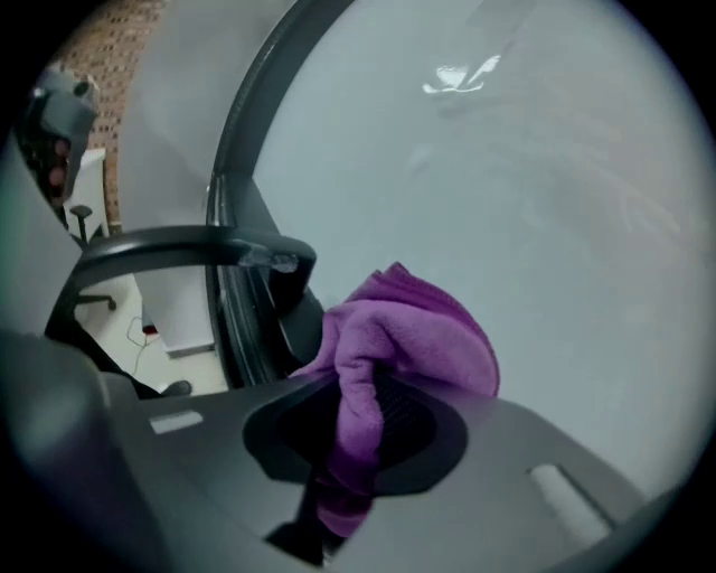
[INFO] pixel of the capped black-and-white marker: no capped black-and-white marker in view
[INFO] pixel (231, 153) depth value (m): 0.27
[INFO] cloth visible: 1
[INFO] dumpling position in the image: not in view
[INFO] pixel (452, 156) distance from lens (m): 0.08
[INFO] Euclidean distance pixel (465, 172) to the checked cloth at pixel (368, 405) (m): not visible
